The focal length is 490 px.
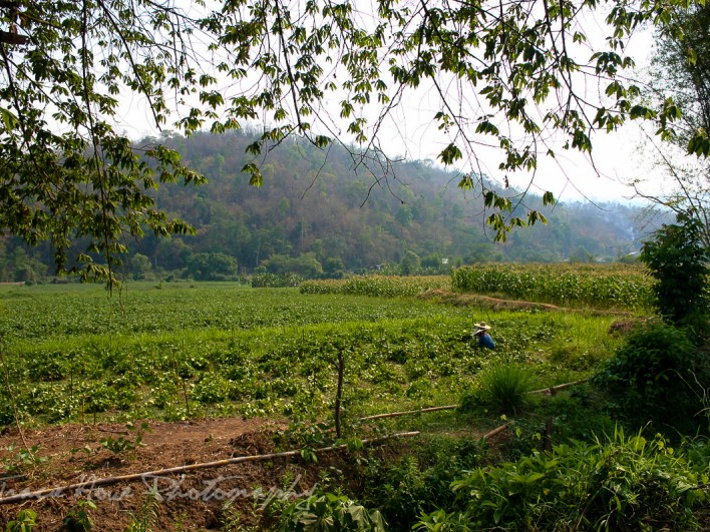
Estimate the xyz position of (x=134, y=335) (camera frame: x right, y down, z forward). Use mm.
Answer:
(-6275, 1977, 14187)

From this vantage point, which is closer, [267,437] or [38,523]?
[38,523]

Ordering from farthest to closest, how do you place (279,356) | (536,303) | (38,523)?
(536,303) → (279,356) → (38,523)

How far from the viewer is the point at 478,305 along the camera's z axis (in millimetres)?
21267

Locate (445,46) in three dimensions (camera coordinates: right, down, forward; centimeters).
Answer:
(89, -215, 483)

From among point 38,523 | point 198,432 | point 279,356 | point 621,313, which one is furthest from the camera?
point 621,313

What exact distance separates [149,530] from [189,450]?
38.6 inches

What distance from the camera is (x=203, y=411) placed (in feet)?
21.6

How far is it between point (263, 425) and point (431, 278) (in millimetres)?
38848

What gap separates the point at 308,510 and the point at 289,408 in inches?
135

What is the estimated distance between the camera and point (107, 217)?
5982 mm

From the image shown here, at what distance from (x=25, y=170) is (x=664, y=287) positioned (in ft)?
30.9

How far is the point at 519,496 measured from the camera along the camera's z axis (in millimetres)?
3154

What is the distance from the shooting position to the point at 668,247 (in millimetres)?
7814

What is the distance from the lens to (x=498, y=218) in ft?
15.3

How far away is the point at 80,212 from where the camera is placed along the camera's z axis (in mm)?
6767

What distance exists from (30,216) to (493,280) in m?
21.6

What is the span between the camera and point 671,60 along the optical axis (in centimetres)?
901

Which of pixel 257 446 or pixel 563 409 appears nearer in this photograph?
pixel 257 446

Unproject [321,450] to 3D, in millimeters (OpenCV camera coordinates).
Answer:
(-281, 1555, 4164)

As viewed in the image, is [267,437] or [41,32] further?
[41,32]

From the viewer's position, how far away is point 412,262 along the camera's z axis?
79.1 metres

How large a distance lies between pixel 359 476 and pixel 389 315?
620 inches
